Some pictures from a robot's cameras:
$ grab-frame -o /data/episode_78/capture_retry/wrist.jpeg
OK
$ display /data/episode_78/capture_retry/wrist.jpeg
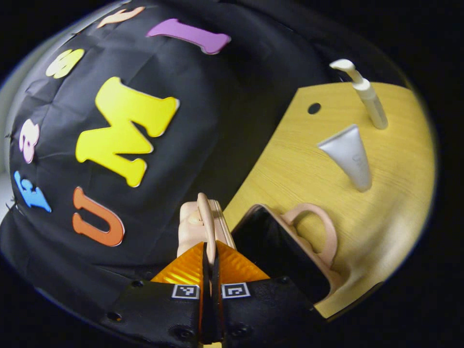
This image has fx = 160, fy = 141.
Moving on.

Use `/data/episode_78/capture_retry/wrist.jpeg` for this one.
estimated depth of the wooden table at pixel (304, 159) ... 14.7 in.
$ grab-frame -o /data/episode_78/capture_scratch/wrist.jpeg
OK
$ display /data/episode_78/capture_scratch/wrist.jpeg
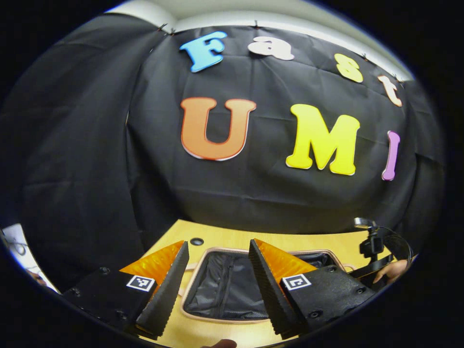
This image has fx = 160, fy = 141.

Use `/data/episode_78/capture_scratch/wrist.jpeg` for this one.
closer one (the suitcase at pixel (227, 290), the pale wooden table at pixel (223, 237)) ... The suitcase.
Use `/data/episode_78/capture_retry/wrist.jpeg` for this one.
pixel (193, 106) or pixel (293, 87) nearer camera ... Pixel (193, 106).
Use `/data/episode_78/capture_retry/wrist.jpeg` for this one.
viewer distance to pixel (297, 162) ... 15.2 in.
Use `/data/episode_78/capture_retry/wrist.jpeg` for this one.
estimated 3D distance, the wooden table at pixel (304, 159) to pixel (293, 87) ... 13.9 in.
